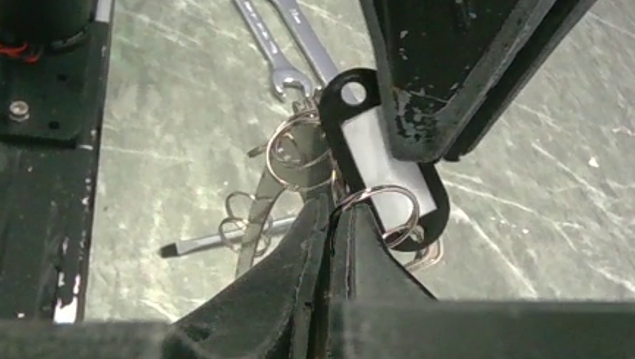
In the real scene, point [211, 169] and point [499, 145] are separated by 260 millimeters, point to point.
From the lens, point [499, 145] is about 553 millimeters away.
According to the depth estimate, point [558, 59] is 665 millimeters from the camera.
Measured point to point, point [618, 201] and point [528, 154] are 96 millimeters apart.
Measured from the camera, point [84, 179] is 402 millimeters away.
